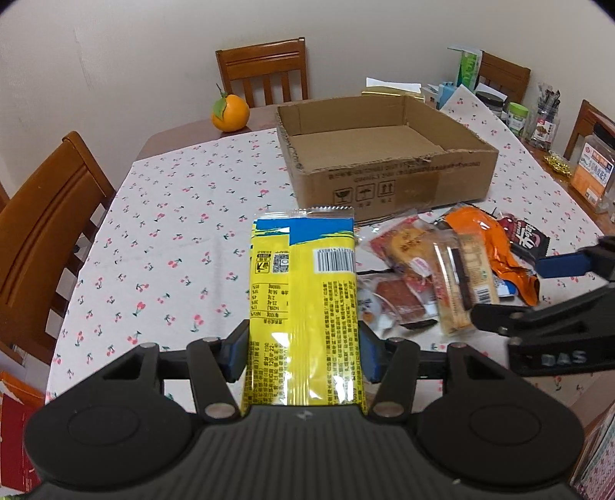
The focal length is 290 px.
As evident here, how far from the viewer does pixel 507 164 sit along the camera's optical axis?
40.1 cm

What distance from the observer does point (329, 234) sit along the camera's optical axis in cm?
17.2

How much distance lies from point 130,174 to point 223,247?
1.099ft

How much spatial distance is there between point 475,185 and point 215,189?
352 millimetres

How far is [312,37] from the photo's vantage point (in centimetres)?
101.3

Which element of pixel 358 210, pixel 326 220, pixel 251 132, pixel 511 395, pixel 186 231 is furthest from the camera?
pixel 251 132

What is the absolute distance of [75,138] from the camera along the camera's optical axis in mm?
373

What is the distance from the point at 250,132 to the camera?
52.8 cm

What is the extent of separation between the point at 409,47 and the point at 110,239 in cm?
150.9

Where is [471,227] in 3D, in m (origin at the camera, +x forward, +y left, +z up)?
(0.260, -0.173, 0.033)

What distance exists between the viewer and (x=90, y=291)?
0.277 m

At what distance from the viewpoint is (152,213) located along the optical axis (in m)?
0.367

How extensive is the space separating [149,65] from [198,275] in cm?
124.2

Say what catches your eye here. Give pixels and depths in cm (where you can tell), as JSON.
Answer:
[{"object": "empty cardboard box", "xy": [384, 154]}, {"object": "long yellow snack packet", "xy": [304, 292], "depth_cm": 15.0}, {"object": "worktop", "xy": [173, 215], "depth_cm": 35.6}]

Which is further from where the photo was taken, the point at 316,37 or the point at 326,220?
the point at 316,37

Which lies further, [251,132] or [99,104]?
[99,104]

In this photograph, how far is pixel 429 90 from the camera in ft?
3.646

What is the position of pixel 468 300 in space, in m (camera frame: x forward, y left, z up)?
(0.205, -0.134, -0.034)
